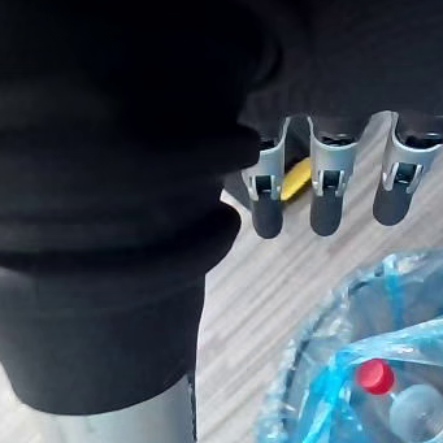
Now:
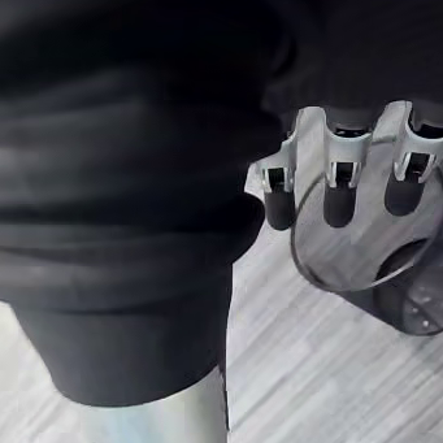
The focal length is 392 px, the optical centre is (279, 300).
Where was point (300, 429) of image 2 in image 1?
out of view
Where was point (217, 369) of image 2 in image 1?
on the gripper
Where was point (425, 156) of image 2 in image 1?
on the gripper
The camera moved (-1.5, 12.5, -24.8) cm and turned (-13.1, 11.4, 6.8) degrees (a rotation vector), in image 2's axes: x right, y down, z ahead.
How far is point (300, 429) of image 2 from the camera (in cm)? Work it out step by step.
Same point in image 1: out of view, so can't triangulate
Depth by eye: about 71.7 cm
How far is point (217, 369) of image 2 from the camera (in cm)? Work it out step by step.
Same point in image 1: it moves with the camera, so can't triangulate
Depth by eye: about 7.4 cm
